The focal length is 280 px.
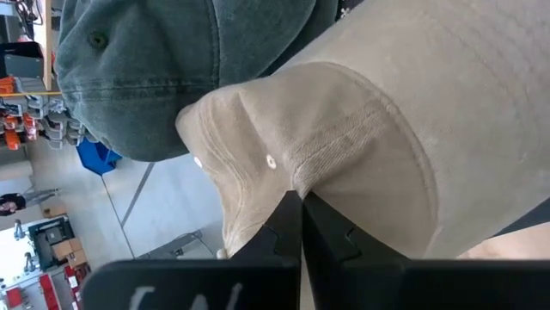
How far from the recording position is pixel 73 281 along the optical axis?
15.115 feet

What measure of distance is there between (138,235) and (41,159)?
357.4 cm

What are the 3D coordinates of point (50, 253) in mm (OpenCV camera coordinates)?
(-3769, 1588, 4575)

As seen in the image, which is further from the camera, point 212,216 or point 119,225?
point 119,225

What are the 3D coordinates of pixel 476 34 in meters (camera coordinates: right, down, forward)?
(0.073, -0.045, 0.101)

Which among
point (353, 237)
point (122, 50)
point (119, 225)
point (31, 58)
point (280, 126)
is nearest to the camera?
point (353, 237)

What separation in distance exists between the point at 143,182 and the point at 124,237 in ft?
4.021

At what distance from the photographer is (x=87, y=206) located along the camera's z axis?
4.387 metres

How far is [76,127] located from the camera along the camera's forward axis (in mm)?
2609

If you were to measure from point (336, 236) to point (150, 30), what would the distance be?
0.175 meters

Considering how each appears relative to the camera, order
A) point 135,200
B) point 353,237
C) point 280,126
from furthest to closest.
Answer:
point 135,200, point 280,126, point 353,237

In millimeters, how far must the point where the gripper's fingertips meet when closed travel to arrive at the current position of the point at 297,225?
35

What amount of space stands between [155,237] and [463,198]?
3343mm

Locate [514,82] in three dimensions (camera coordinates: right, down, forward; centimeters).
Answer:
(8.5, -2.7, 9.8)

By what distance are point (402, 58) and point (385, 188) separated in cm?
5.0

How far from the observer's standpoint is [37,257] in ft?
14.717

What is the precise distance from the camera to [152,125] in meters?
0.188

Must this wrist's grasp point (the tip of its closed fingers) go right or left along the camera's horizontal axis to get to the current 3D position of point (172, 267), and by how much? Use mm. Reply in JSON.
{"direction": "left", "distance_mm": 23}

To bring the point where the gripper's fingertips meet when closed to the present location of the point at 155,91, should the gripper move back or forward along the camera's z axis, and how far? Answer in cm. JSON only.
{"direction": "forward", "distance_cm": 7.3}

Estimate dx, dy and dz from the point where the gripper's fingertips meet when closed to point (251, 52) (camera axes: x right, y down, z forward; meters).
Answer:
(-0.028, -0.093, 0.085)

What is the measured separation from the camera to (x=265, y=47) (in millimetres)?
193

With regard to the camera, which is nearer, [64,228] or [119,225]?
[119,225]

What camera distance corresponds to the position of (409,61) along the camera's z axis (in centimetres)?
10.4

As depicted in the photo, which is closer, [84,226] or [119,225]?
[119,225]

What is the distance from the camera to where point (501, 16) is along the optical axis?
0.101 metres

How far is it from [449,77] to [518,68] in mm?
24

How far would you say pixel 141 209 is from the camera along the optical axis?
3.152m
